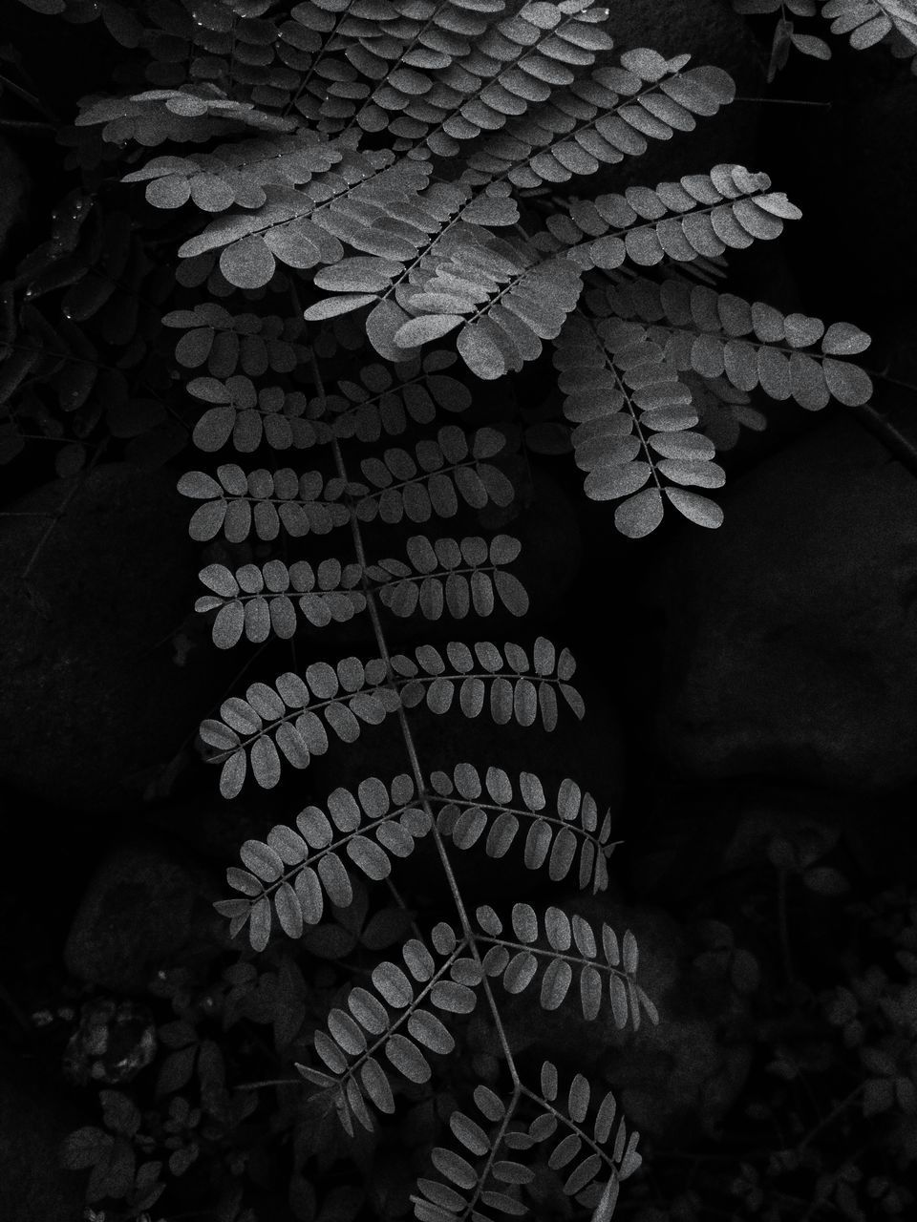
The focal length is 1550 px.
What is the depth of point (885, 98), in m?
0.62
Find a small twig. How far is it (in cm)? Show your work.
Pixel: (787, 101)
Edges: (734, 98), (833, 104)
Span in the image = √((833 − 734)² + (104 − 98)²) = 99 px
True span ≈ 3.7 cm
Depth = focal length × true span / span in the image = 1550 × 3.7 / 99 = 57.9 cm
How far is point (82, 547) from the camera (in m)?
0.58
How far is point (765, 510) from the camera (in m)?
0.67
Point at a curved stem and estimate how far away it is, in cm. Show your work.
Pixel: (414, 746)
Edges: (309, 354), (518, 1087)
Span in the image = √((518 − 309)² + (1087 − 354)²) = 762 px
True span ≈ 25.4 cm
Depth = focal length × true span / span in the image = 1550 × 25.4 / 762 = 51.7 cm
